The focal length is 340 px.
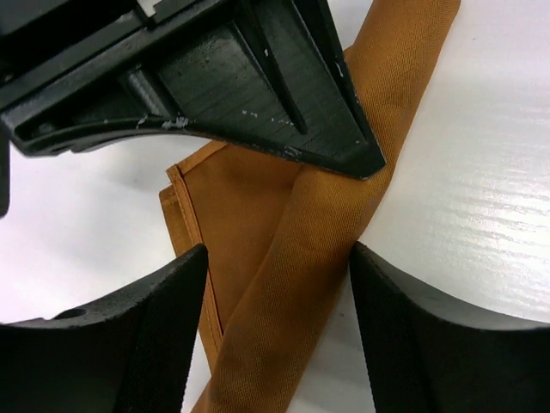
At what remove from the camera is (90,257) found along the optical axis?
0.764 ft

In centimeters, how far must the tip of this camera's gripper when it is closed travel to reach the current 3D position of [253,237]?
3.2

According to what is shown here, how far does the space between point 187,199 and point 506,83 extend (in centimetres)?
16.8

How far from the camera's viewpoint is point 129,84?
3.81 inches

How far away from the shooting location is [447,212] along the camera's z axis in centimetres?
14.1

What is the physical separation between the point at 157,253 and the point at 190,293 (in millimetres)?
96

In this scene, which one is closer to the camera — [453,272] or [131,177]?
[453,272]

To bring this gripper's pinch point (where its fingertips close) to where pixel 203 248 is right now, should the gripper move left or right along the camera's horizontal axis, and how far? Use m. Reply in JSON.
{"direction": "left", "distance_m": 0.031}

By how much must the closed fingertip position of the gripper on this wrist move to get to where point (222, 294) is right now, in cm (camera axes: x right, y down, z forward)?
(-2.9, 2.8, 3.0)

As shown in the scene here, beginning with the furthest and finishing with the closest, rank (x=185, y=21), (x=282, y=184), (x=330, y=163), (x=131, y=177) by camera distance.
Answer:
(x=131, y=177)
(x=282, y=184)
(x=330, y=163)
(x=185, y=21)

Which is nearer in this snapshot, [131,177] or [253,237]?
[253,237]

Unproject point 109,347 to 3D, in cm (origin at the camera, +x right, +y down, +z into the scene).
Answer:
(-3.3, 2.7, 6.5)

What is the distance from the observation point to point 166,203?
208 mm

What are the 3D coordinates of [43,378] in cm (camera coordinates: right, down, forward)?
(-3.7, 2.7, 5.3)

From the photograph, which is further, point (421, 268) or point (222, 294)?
point (222, 294)

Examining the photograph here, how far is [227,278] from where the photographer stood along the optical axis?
0.591 ft

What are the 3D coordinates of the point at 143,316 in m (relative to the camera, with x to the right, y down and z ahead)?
(-0.033, 0.026, 0.081)

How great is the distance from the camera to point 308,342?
14.6cm

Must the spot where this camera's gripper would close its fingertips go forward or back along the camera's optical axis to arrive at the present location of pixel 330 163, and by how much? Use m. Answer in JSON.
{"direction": "back", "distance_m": 0.023}

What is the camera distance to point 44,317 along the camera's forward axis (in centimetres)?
24.4

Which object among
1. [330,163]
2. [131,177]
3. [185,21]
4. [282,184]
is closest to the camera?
[185,21]

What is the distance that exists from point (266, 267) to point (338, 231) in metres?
0.035

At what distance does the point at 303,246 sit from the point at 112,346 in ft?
0.275

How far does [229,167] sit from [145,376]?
0.420 ft

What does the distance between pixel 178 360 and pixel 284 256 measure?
0.183 ft

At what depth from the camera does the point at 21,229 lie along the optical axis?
0.277 meters

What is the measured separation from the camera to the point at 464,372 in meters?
0.058
